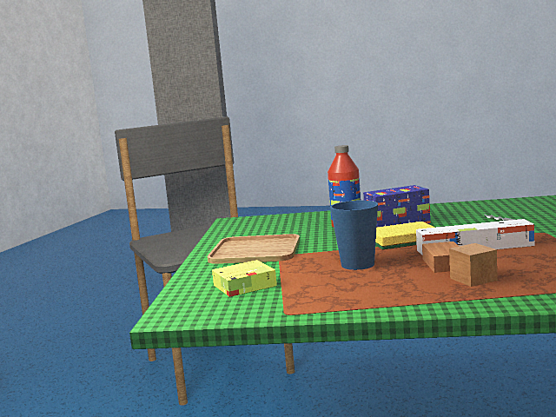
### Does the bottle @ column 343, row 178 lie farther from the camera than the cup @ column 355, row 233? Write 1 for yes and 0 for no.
1

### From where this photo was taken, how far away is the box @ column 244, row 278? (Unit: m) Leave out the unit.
1.024

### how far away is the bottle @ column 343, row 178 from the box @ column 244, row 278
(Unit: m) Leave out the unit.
0.441

